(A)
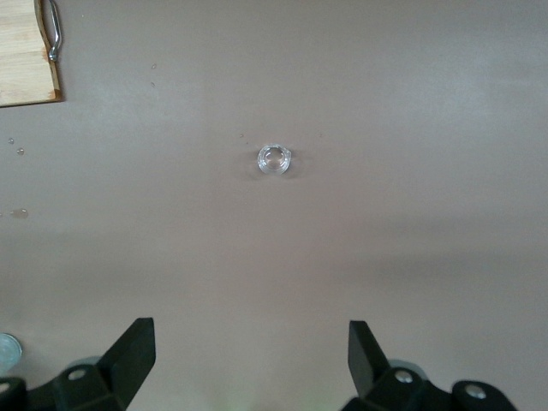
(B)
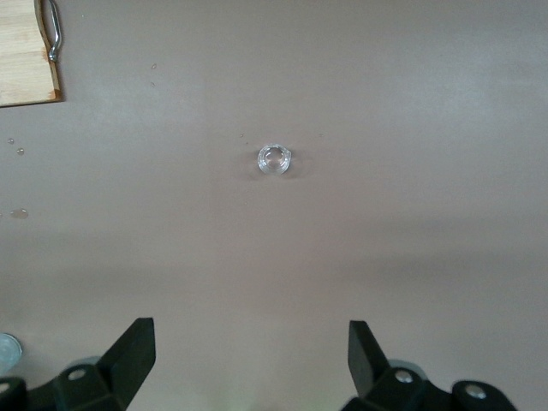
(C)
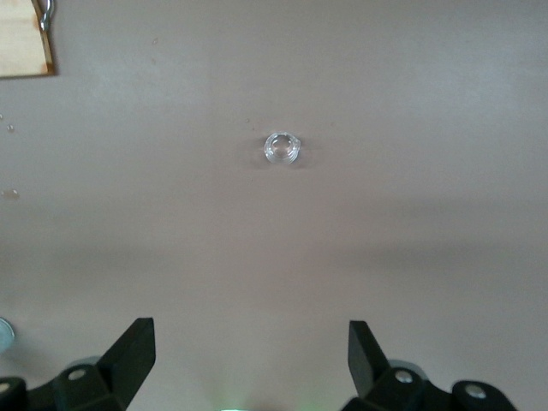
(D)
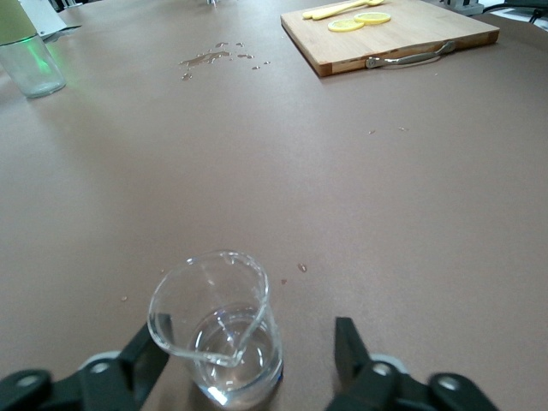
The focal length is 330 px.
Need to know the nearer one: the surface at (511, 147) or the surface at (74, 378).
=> surface at (74, 378)
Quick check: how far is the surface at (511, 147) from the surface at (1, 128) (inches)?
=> 24.3
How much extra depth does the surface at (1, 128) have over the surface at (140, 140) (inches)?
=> 3.9
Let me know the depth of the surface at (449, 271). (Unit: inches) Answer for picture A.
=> 23.2
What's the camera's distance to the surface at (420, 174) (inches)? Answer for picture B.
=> 22.0
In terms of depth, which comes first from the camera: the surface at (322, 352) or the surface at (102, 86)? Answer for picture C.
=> surface at (102, 86)
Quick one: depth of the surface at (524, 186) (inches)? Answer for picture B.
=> 22.0
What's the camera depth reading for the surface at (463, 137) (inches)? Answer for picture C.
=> 20.2
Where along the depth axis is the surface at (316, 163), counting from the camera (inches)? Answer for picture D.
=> 11.2
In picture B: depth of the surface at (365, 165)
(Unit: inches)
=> 21.9
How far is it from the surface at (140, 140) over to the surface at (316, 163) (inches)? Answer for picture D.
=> 8.2
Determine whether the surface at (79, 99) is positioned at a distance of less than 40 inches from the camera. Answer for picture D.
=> Yes.
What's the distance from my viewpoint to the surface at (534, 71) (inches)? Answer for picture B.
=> 20.6
